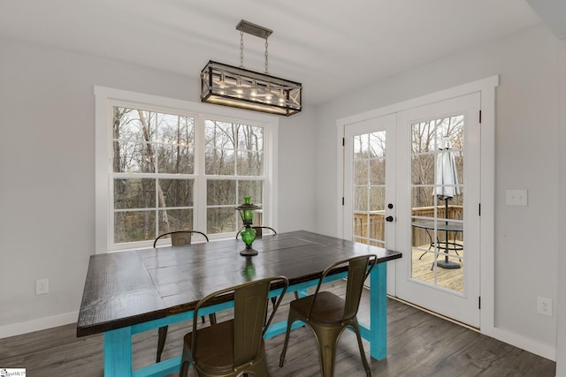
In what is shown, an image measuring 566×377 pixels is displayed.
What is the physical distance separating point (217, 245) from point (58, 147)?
5.76ft

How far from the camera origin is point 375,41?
2.48m

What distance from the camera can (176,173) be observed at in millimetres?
3252

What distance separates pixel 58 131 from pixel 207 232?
177 cm

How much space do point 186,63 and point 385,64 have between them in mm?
2052

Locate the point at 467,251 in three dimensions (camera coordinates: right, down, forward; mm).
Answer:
(1723, 587, 2645)

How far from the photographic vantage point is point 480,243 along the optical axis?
2537 mm

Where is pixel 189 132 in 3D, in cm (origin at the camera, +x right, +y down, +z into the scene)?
(-110, -66, 334)

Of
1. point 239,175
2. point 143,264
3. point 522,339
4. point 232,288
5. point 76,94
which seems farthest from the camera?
point 239,175

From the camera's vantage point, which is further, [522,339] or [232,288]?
[522,339]

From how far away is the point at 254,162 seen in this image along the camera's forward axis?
3824 millimetres

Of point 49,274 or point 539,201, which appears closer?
point 539,201

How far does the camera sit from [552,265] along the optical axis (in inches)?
83.6

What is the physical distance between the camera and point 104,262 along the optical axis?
188 cm

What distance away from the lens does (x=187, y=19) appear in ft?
7.12

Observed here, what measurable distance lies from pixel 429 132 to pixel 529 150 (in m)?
0.87

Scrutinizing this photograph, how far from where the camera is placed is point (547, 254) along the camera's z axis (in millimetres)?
2146

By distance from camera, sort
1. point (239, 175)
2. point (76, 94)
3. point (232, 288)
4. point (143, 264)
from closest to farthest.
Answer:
point (232, 288)
point (143, 264)
point (76, 94)
point (239, 175)

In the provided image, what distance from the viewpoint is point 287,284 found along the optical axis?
1.51 meters

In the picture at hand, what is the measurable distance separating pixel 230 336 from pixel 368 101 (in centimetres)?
307

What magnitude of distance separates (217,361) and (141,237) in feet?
7.02

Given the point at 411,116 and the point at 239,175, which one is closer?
the point at 411,116

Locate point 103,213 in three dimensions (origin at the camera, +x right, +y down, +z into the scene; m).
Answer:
(-1.77, 0.24, 2.79)
